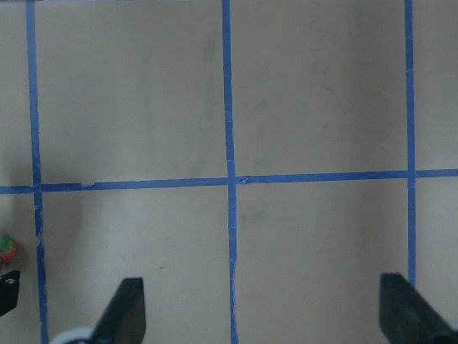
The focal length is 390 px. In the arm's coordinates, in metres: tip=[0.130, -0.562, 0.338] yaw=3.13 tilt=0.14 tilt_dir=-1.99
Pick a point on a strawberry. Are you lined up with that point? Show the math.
Strawberry: at (2, 247)
Going straight down, the gripper lands at: (228, 196)
Offset right in the picture ≈ -0.271 m
Offset up in the picture ≈ -0.052 m
Picture right, in the arm's axes = (cos(yaw), sin(yaw)) = (cos(3.13), sin(3.13)) = (-1.000, 0.012)
Picture up, in the arm's axes = (-sin(yaw), cos(yaw)) = (-0.012, -1.000)
Move = offset right · picture right + offset up · picture up = -0.271 · (-1.000, 0.012) + (-0.052) · (-0.012, -1.000) = (0.272, 0.049) m
Goal = tip + move = (0.130, -0.562) + (0.272, 0.049) = (0.402, -0.513) m
Distance to move = √(0.272² + 0.049²) = 0.276 m
Lined up (within 0.02 m)? 0.276 ≥ 0.02, so no
